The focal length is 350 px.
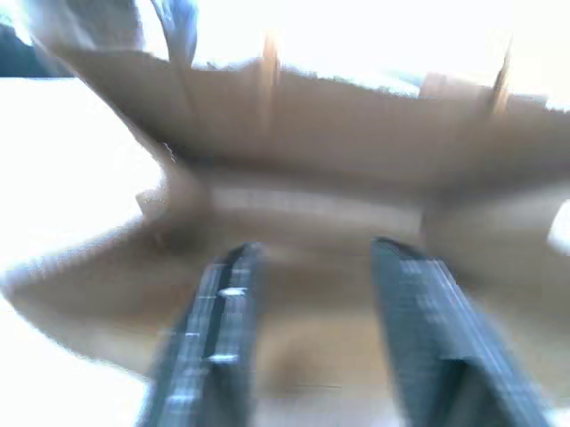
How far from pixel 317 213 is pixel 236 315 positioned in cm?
15.0

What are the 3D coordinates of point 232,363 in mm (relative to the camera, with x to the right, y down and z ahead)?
(-8, 26, 61)

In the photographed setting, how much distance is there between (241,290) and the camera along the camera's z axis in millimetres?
71

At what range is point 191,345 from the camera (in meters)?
0.061

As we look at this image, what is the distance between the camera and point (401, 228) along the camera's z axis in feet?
0.693

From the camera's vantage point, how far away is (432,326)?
0.208ft

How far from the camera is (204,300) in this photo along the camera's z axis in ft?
0.229

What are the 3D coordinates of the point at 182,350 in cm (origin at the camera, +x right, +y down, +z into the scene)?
(-1.7, 2.4, 6.1)

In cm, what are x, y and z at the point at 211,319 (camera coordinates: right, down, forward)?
(-1.3, 2.0, 6.5)

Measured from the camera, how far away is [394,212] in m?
0.219

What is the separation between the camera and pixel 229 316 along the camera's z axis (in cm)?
6.6

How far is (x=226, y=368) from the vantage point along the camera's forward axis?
6.0 cm

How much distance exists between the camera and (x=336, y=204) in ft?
0.699

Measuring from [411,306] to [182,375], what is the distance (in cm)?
4.5
